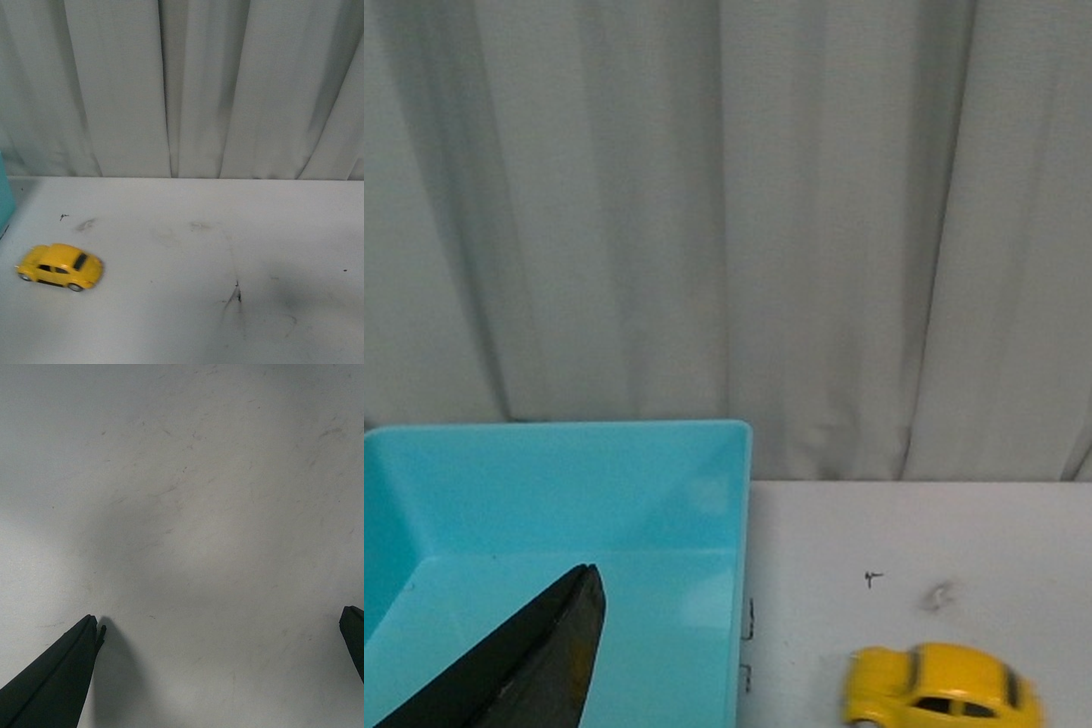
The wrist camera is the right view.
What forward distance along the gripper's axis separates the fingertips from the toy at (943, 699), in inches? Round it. 6 inches
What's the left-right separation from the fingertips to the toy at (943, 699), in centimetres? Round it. 6 centimetres to the right
